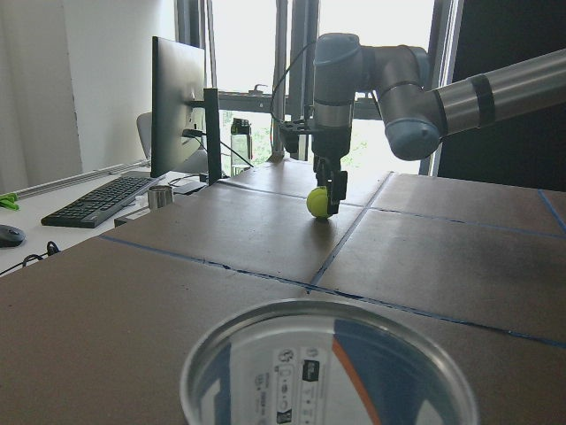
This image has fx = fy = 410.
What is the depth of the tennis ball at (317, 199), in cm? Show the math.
Physical span: about 5.9 cm
Endpoints: (315, 189), (321, 218)
Apparent span = sqrt((321 - 315)^2 + (218 - 189)^2) = 30 px
Distance = focal length * physical span / apparent span = 410 * 5.9 / 30 = 80.6 cm
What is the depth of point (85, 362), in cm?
41.8
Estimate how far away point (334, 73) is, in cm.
68.3
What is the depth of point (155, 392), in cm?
38.2
